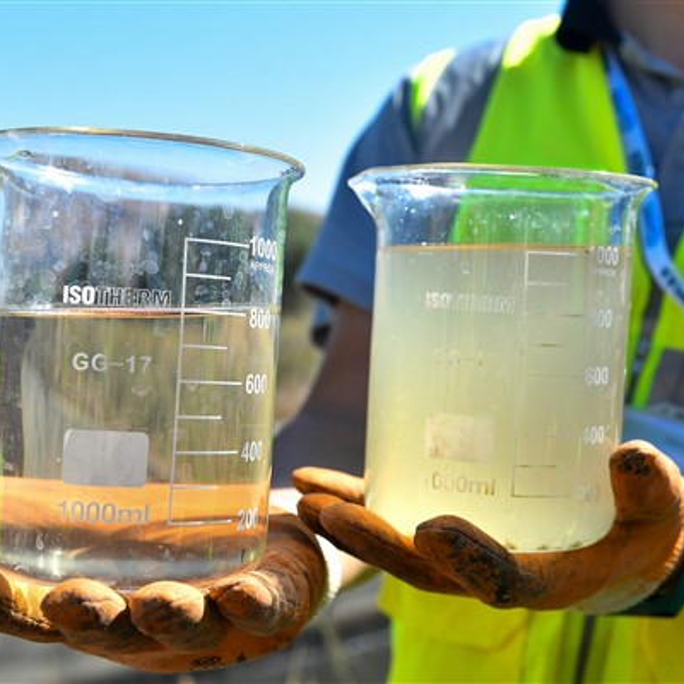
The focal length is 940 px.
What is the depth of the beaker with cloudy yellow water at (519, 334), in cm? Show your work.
Edges: (509, 166), (509, 551)
Actual span ≈ 15.4 cm
Apparent span = 551 − 166 = 385 px
Distance = focal length × actual span ÷ apparent span = 940 × 15.4 ÷ 385 = 37.6 cm
